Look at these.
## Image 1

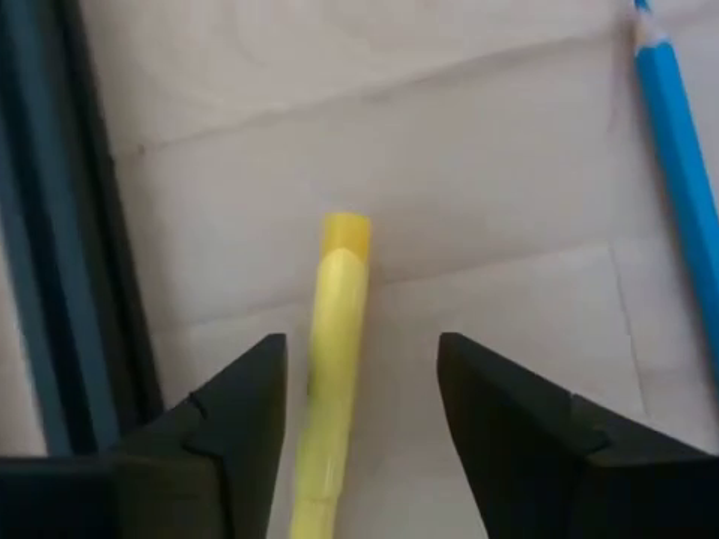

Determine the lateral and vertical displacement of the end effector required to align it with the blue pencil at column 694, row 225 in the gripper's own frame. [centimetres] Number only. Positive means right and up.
[6.7, 3.1]
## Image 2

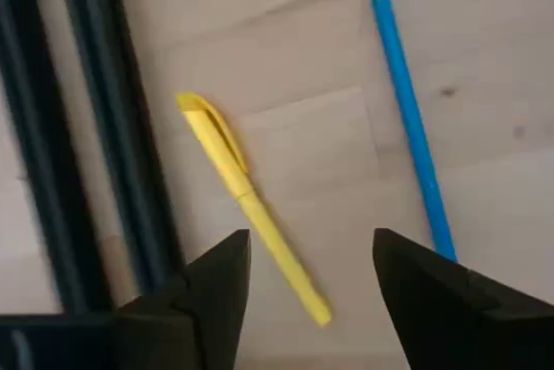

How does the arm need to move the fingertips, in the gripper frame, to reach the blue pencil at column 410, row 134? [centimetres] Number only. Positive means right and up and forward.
[4.5, 2.8, 4.8]
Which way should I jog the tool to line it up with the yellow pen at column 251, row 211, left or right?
left
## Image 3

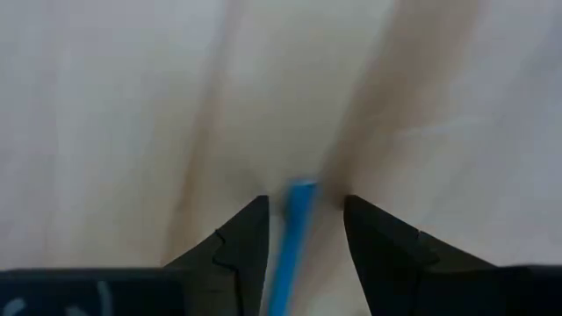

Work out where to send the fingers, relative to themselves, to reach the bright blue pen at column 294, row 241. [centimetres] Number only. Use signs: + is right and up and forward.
[-0.5, -1.7, 0.4]
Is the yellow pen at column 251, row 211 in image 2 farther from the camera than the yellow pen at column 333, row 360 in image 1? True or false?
true
